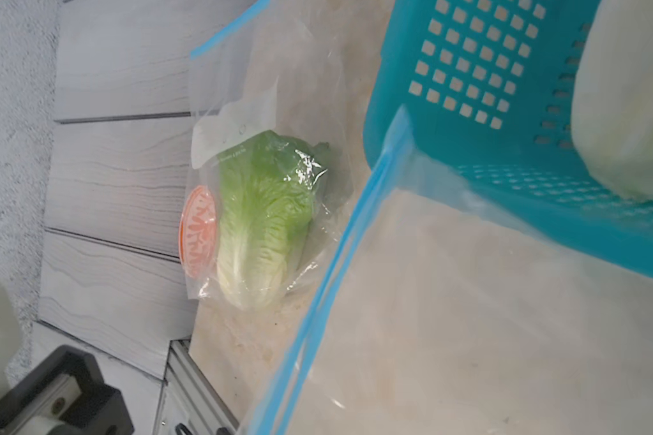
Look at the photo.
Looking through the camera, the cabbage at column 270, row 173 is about 38.3 cm away.
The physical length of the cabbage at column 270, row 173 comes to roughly 15.8 cm.
